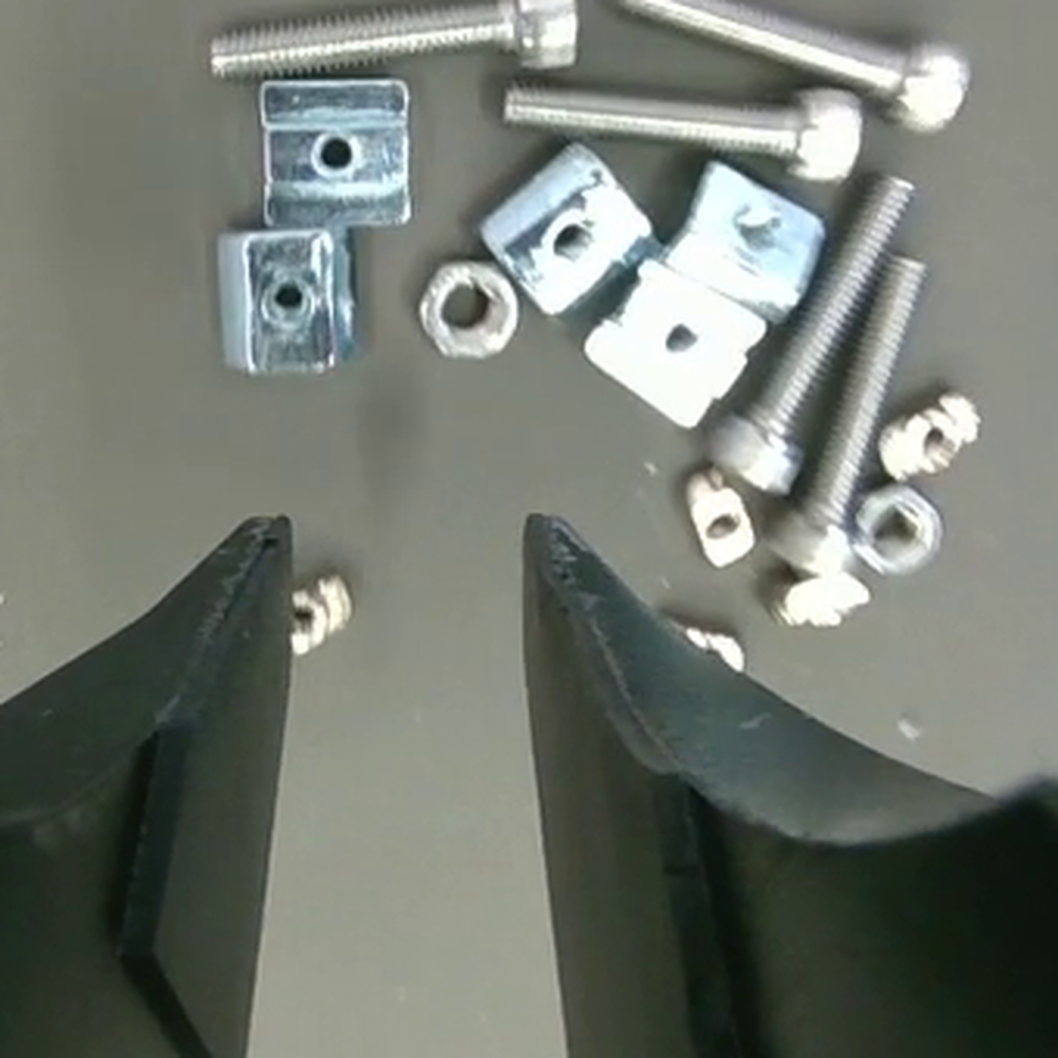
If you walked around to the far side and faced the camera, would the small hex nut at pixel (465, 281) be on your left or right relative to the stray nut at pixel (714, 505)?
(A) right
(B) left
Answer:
(A) right
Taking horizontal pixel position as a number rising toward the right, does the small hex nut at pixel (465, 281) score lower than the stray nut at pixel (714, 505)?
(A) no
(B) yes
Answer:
(B) yes
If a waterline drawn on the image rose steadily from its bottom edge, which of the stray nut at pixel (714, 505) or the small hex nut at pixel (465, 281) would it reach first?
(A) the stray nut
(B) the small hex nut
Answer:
(A) the stray nut
